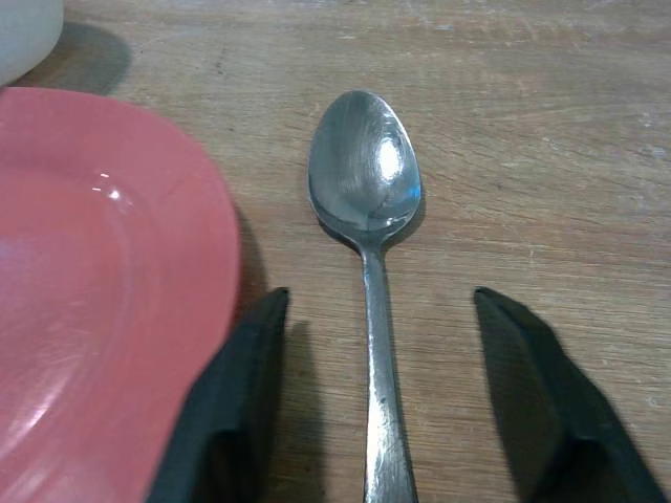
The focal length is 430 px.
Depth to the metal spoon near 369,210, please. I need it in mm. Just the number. 130
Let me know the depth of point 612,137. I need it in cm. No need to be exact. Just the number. 17
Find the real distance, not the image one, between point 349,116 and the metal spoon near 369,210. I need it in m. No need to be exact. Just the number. 0.04
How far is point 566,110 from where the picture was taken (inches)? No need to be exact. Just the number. 7
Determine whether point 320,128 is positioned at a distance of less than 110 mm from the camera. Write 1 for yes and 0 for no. 0
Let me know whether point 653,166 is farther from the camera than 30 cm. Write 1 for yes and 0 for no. 0
